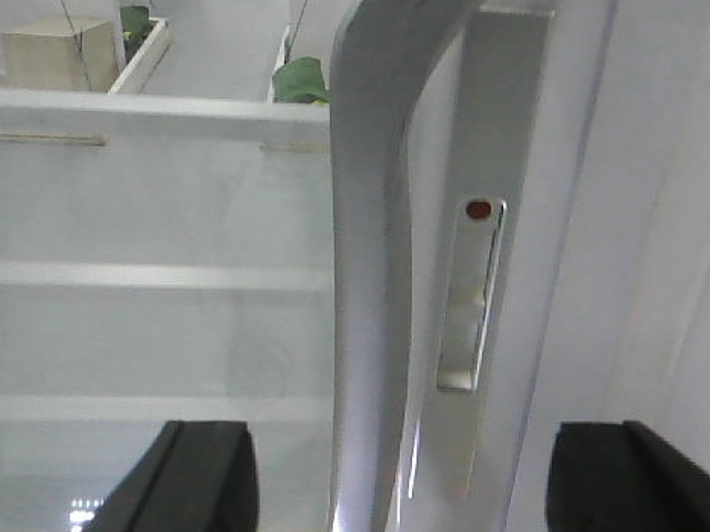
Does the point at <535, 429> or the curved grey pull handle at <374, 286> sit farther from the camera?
point at <535, 429>
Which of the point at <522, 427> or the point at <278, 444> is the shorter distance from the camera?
point at <522, 427>
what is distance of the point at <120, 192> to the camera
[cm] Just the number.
29.2
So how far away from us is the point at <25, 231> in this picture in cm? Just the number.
29.4
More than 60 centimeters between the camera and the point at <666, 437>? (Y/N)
N.
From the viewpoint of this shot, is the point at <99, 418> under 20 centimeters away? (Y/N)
N.
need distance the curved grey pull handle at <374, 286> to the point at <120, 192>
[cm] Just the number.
12.0
